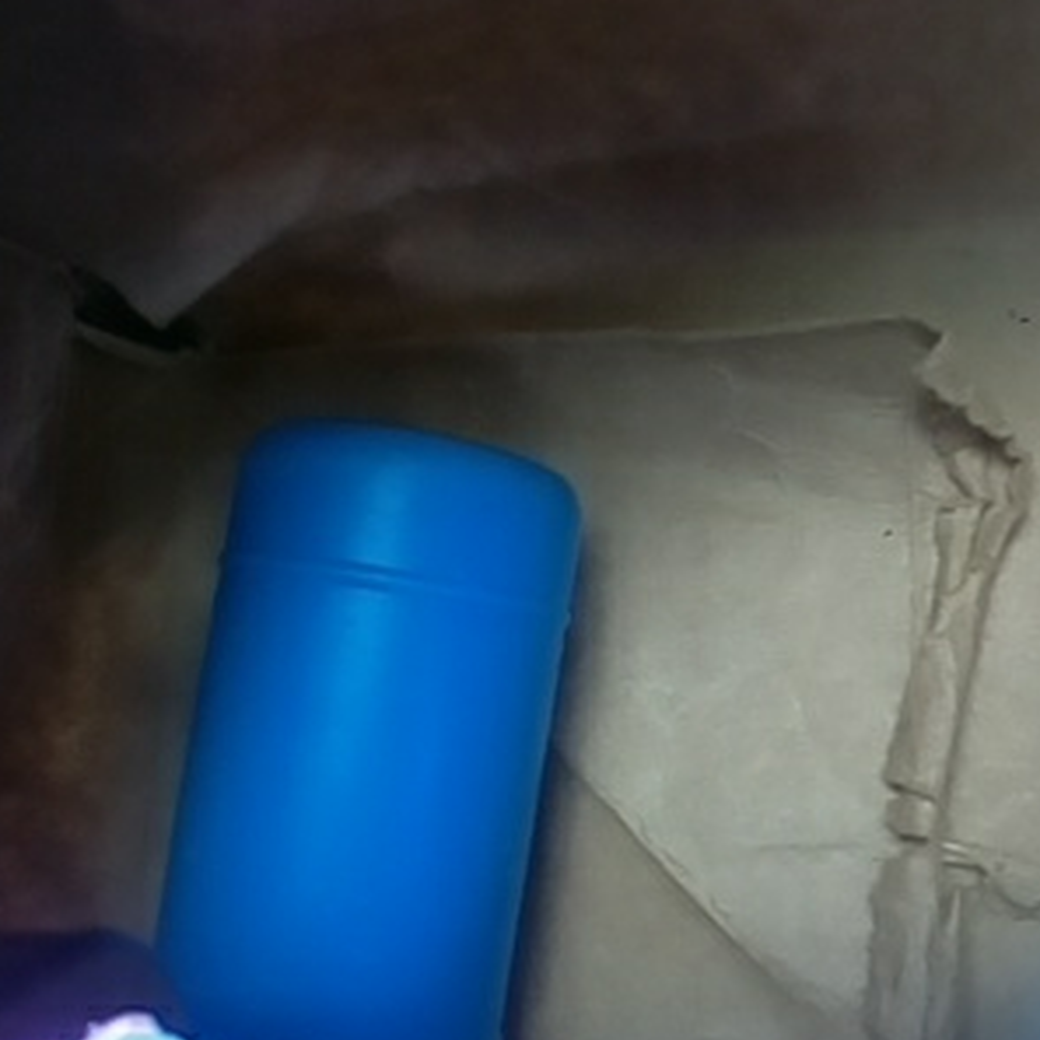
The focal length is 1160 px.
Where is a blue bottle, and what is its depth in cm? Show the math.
Pixel: (404, 565)
Opposite edges: (167, 900), (509, 956)
Size in the image = √((509 − 167)² + (956 − 900)²) = 347 px
Physical size ≈ 3.2 cm
Depth = focal length × physical size / size in the image = 1160 × 3.2 / 347 = 10.7 cm
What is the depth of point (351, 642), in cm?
10.1
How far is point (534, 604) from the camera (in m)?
0.108
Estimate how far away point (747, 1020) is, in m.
0.116
